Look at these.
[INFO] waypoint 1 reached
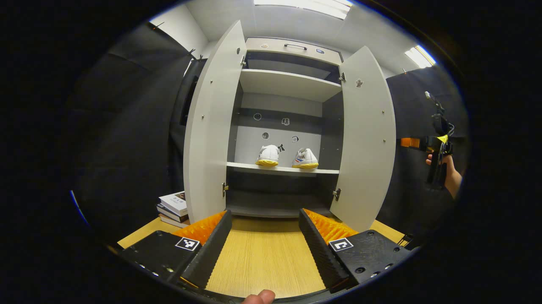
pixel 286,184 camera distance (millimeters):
754
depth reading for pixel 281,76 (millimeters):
504
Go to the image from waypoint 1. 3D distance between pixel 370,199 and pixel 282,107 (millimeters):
673
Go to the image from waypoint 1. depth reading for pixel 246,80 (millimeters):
558
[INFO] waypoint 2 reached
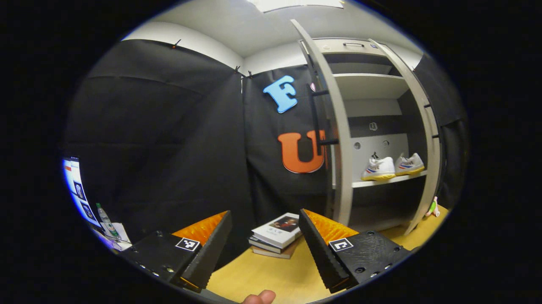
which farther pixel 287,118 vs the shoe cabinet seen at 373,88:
pixel 287,118
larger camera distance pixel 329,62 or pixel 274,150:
pixel 274,150
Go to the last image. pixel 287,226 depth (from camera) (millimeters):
531
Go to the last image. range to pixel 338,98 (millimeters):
177
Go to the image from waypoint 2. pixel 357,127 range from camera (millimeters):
570
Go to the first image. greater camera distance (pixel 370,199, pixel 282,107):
pixel 282,107
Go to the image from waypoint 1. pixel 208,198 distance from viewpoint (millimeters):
335
